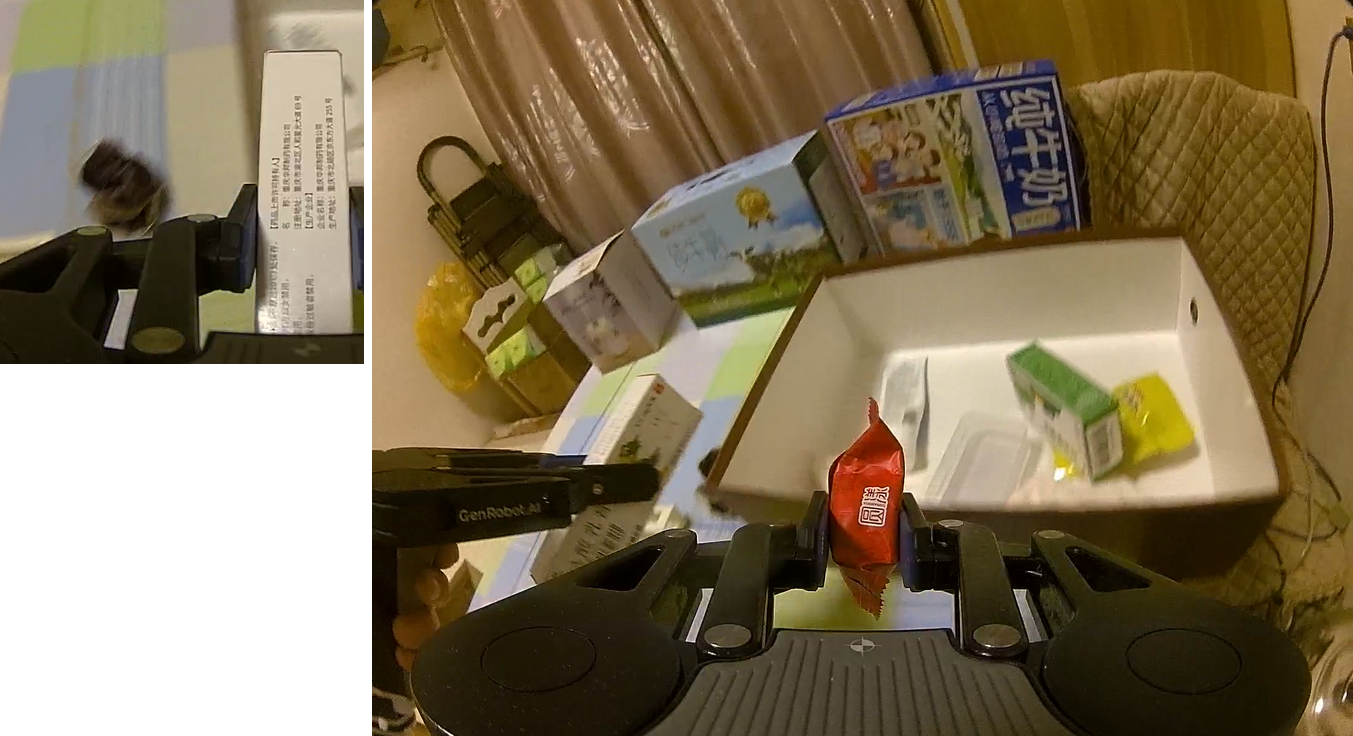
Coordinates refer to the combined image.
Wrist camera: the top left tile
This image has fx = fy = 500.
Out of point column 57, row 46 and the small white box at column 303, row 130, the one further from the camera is point column 57, row 46.
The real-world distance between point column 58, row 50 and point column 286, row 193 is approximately 36 centimeters.
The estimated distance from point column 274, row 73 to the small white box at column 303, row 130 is 2 centimeters.
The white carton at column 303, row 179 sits 14 centimeters from the camera.
